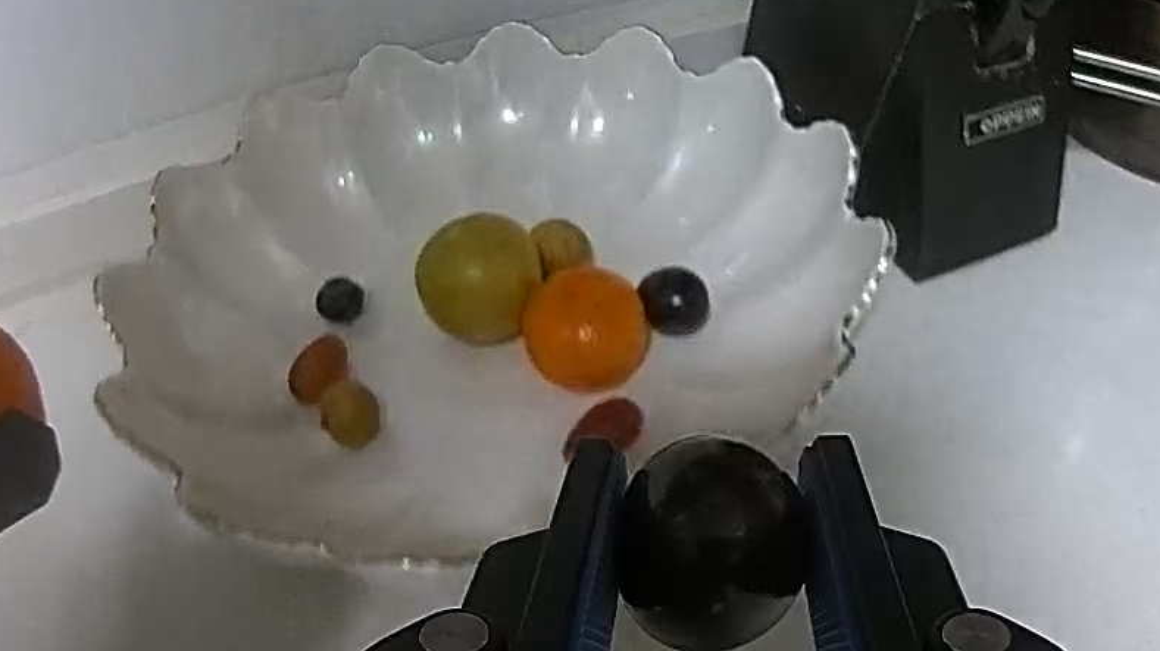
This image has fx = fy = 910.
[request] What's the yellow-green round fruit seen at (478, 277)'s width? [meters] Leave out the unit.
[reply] 0.044
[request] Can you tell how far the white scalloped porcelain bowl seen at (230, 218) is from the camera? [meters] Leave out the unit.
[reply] 0.345
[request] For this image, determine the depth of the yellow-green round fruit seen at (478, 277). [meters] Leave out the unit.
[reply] 0.318
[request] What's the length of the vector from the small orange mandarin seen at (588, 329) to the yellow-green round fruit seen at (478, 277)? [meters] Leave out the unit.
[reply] 0.046
